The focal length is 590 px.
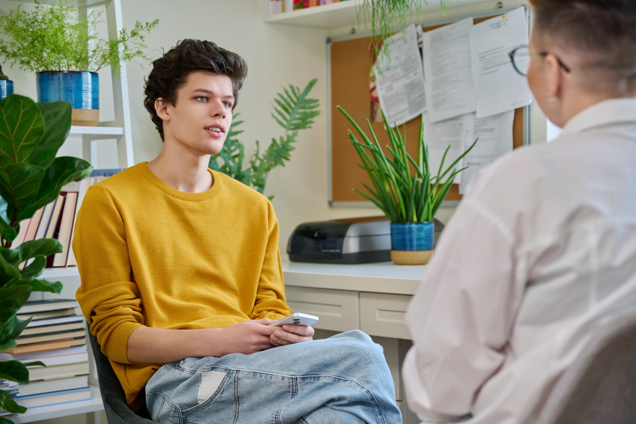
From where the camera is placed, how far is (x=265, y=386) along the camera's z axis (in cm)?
110

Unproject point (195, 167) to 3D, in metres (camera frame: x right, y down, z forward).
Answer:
(-0.30, -0.11, 1.44)

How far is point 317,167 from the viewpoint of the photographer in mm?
2514

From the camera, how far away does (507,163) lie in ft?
2.06

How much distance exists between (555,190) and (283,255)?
1.80m

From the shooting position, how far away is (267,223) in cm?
154

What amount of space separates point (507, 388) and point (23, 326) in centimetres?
105

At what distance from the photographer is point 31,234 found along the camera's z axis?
1.53m

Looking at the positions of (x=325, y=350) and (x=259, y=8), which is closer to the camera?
(x=325, y=350)

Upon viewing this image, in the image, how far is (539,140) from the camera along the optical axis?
2031 millimetres

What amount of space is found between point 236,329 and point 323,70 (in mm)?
1548

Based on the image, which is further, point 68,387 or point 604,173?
point 68,387

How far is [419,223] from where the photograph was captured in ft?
6.02

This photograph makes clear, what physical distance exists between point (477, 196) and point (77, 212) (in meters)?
1.25

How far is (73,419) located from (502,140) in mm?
1738

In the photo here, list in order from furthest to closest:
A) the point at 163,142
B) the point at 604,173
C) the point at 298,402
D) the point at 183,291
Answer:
the point at 163,142
the point at 183,291
the point at 298,402
the point at 604,173

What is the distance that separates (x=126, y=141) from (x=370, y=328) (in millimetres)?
876

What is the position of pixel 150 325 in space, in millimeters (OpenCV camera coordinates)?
(-358, 241, 1264)

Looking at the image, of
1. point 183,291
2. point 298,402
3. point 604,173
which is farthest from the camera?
point 183,291

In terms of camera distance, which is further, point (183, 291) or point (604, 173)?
point (183, 291)

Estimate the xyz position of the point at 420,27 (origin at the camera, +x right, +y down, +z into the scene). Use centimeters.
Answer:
(39, -69, 223)

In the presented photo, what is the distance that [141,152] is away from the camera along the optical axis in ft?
6.76

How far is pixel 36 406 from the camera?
1478 mm
